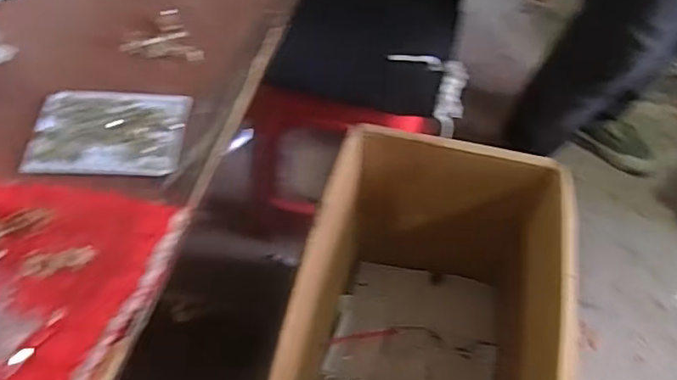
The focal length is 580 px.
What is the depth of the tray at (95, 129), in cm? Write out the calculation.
Opposite edges: (32, 132), (183, 136)
True size ≈ 14.5 cm
Apparent size = √((183 − 32)² + (136 − 132)²) = 151 px
Distance = focal length × true size / apparent size = 580 × 14.5 / 151 = 55.7 cm
